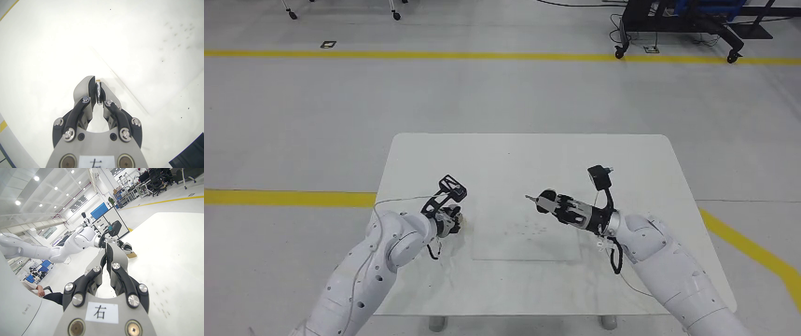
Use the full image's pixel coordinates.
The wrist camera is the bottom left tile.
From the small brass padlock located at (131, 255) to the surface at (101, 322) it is thirty-five centimetres.
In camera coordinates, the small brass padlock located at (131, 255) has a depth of thirty-seven centimetres.
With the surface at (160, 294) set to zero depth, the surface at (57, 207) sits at four hundred ninety-four centimetres.
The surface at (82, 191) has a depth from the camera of five hundred twenty-eight centimetres.
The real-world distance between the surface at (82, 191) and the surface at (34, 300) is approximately six hundred sixty centimetres.
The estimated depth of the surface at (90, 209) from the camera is five hundred fifty-two centimetres.
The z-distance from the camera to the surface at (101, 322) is five centimetres.
